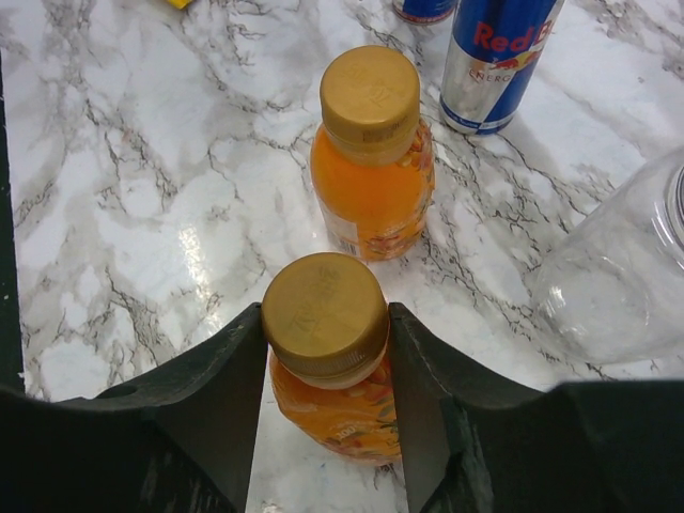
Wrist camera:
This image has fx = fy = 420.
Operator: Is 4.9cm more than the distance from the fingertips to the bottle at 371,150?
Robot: nope
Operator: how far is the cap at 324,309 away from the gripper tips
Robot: 2.1cm
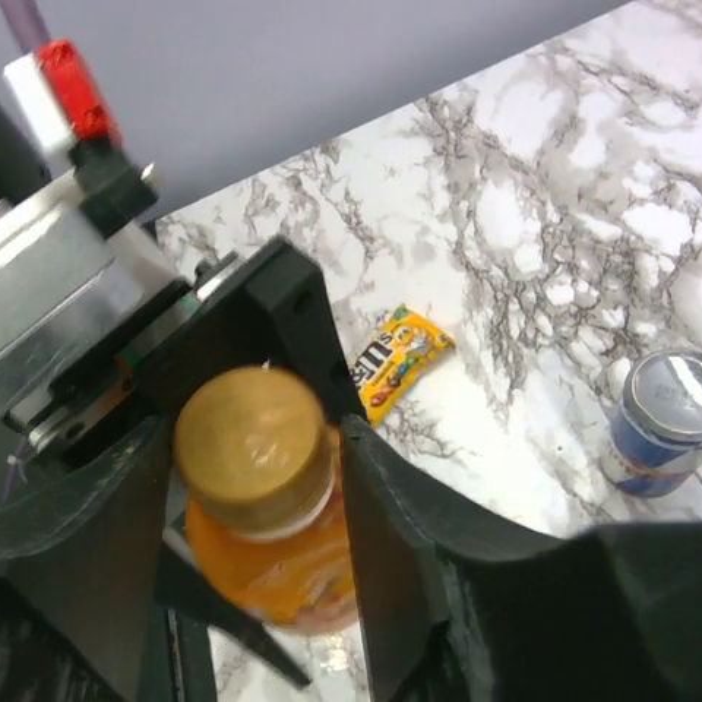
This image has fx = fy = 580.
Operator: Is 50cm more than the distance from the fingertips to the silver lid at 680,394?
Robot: yep
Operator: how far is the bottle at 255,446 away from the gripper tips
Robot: 1.1cm
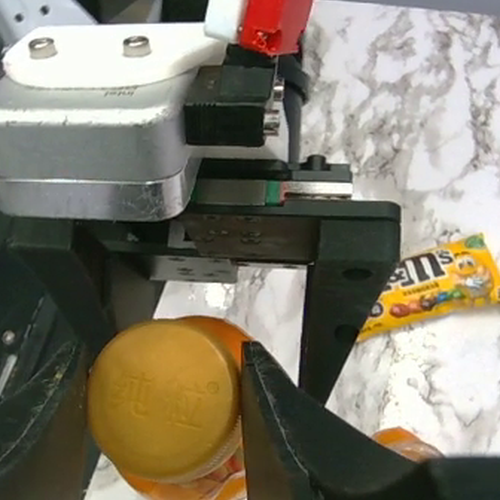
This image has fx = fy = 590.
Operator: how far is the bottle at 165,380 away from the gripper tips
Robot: 1.8cm
